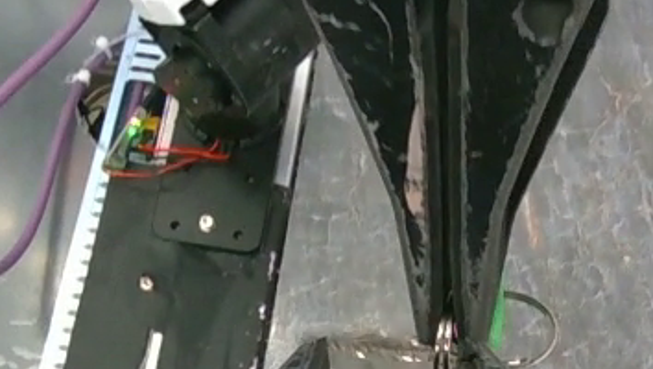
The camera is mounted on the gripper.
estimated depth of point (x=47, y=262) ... 511 millimeters
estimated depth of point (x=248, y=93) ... 429 millimeters
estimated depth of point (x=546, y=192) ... 540 millimeters
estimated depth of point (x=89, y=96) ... 554 millimeters
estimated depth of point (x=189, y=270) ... 510 millimeters
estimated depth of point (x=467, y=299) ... 148 millimeters
